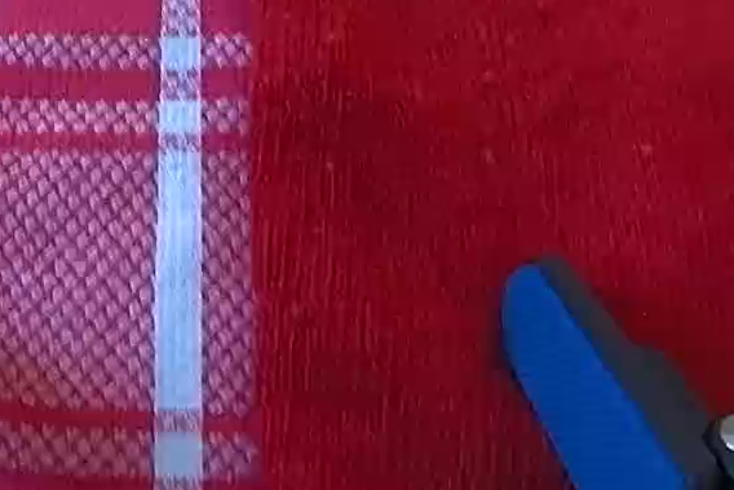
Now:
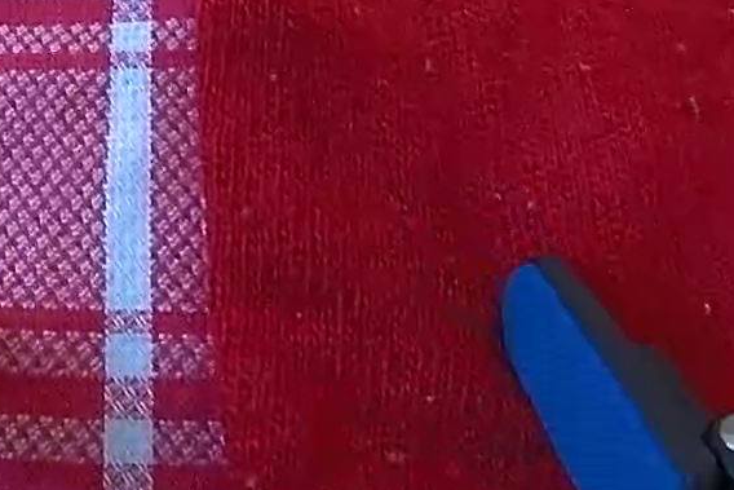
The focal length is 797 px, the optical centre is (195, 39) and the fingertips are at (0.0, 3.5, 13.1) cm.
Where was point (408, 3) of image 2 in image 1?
[467, 82]
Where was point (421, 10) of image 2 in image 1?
[480, 90]
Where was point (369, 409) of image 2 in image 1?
out of view
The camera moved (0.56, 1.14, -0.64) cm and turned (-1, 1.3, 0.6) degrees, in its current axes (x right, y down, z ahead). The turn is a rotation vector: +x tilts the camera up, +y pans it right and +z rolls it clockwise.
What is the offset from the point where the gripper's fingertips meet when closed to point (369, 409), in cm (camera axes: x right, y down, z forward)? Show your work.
Match in image 1: out of view, so can't triangulate
Estimated depth ≈ 9.9 cm
Right of the camera ≈ 2.4 cm
Down from the camera ≈ 5.1 cm
Offset = (right, down, depth) - fingertips = (2.4, 5.1, 9.9) - (0.0, 3.5, 13.1) = (2.4, 1.6, -3.2) cm
Between the fingers? maybe
